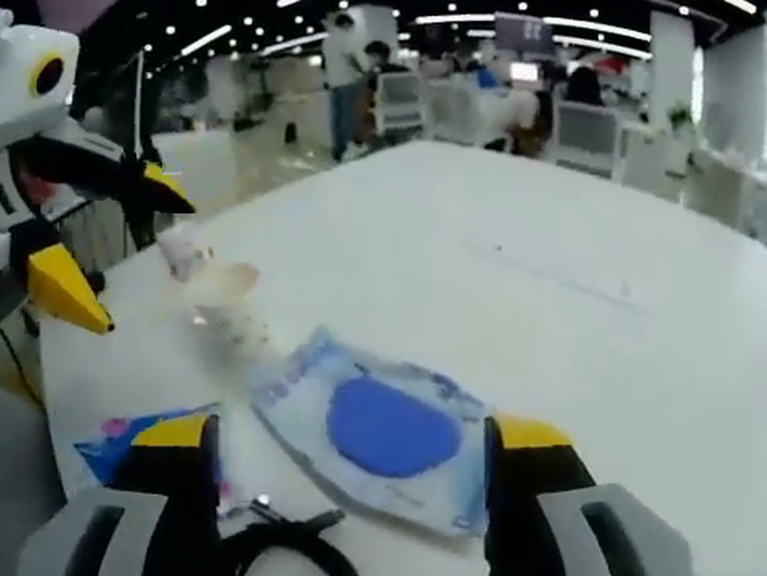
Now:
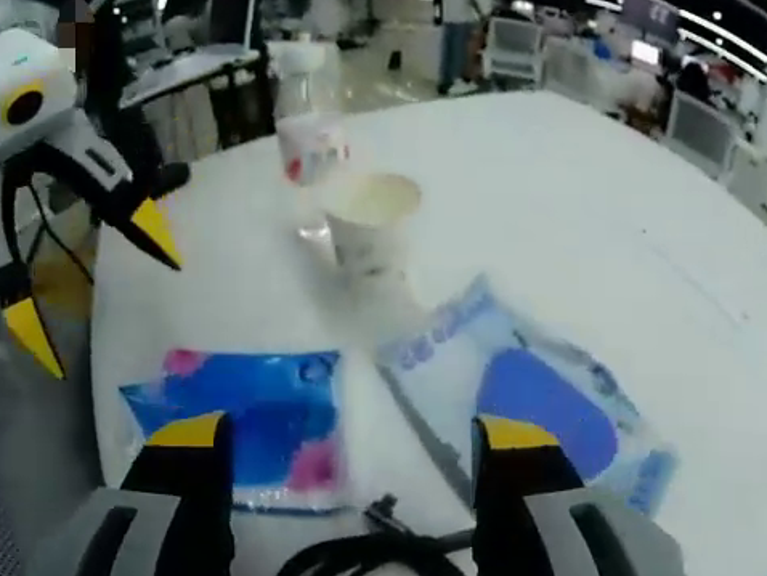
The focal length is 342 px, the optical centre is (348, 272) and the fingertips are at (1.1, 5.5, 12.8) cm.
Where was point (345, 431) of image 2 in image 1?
[232, 457]
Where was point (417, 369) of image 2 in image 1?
[279, 405]
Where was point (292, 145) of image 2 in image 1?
[170, 252]
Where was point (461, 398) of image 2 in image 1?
[314, 422]
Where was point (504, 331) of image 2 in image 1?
[347, 365]
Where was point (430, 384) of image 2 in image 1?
[290, 414]
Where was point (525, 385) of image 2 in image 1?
[369, 404]
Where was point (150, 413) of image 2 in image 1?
[99, 462]
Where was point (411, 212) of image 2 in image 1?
[250, 290]
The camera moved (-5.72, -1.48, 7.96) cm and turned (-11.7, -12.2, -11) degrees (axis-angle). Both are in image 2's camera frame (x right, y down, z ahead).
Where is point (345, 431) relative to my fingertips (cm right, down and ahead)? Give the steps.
Match in image 1: (232, 457)
Lens distortion: too large to triangulate
Depth ≈ 18.7 cm
Right of the camera ≈ -0.2 cm
Down from the camera ≈ 9.5 cm
From the fingertips = (right, down, depth) - fingertips = (-0.2, 9.5, 18.7) - (1.1, 5.5, 12.8) = (-1.3, 4.0, 5.9) cm
Between the fingers? no
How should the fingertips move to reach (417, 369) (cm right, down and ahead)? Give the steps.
Match in image 1: (279, 405)
Lens distortion: too large to triangulate
Depth ≈ 20.4 cm
Right of the camera ≈ 4.3 cm
Down from the camera ≈ 6.1 cm
From the fingertips = (right, down, depth) - fingertips = (4.3, 6.1, 20.4) - (1.1, 5.5, 12.8) = (3.2, 0.6, 7.6) cm
Between the fingers? no
